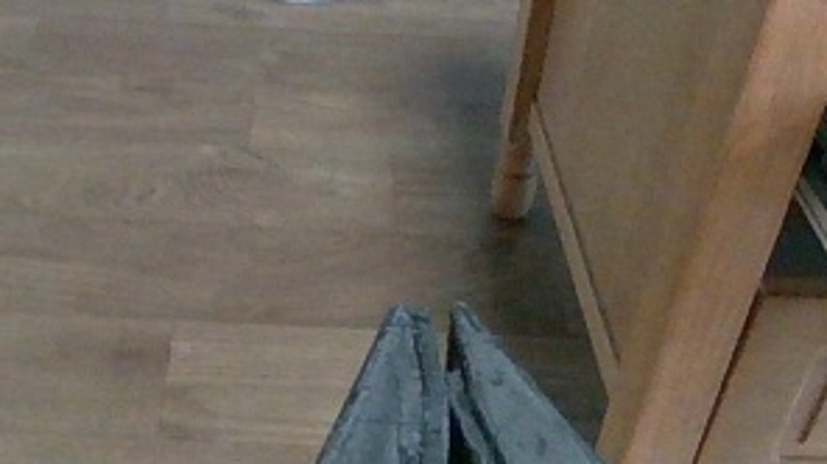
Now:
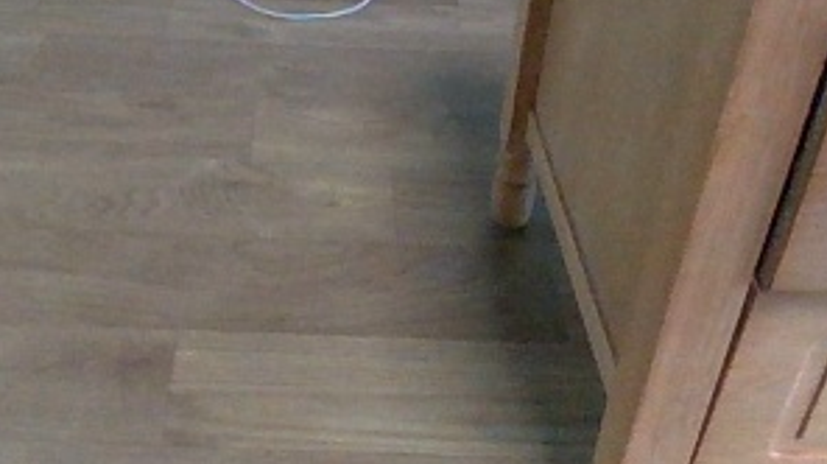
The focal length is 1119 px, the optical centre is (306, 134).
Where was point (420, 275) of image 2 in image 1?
[419, 265]
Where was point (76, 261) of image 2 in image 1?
[72, 249]
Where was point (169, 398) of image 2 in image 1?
[164, 390]
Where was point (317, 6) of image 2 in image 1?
out of view
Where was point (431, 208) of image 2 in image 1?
[431, 197]
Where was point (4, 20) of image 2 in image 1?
[0, 2]
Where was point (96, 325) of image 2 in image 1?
[91, 315]
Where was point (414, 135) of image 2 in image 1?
[415, 122]
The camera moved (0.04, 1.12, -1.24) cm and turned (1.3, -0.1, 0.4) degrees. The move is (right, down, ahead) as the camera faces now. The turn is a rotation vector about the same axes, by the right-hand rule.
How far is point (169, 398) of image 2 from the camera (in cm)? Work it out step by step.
Same point in image 1: (164, 390)
Lens distortion: small
With the camera's turn undone = (164, 390) rotated by (-1.3, 0.1, -0.4) degrees = (167, 418)
Parallax in y = 418 − 398 = 20 px
Pixels from centre = 418 − 134 = 284 px
Depth = (focal length × move down − pixels from centre × move ahead) ÷ parallax = (1119 × 1.12 − 284 × (-1.24)) ÷ 20 = (1253.28 − (-352.16)) ÷ 20 = 1605.44 ÷ 20 = 80.3 cm
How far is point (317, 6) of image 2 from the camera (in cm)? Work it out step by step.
Same point in image 1: out of view, so can't triangulate
Depth by eye ≈ 132.0 cm
